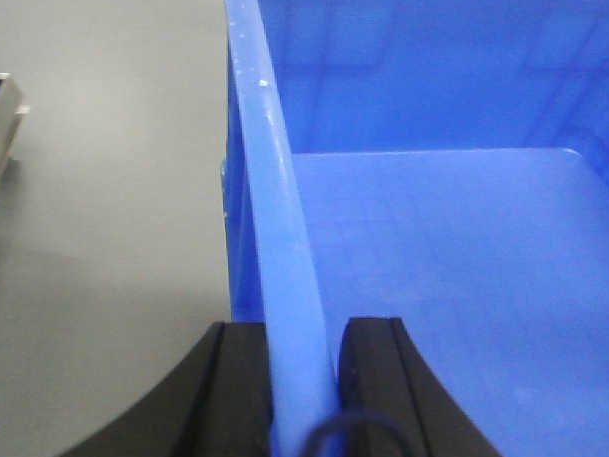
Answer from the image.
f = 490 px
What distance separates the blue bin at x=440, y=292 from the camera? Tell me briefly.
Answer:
Looks like 32.9 centimetres.
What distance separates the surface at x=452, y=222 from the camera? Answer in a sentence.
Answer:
The camera is 35.2 centimetres from the surface at x=452, y=222.
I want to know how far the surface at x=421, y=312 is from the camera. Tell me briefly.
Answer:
31.5 centimetres from the camera.
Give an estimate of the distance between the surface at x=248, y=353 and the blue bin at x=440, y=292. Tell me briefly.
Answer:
Approximately 24.8 centimetres.
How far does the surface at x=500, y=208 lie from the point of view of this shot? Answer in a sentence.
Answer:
The depth is 37.1 centimetres.
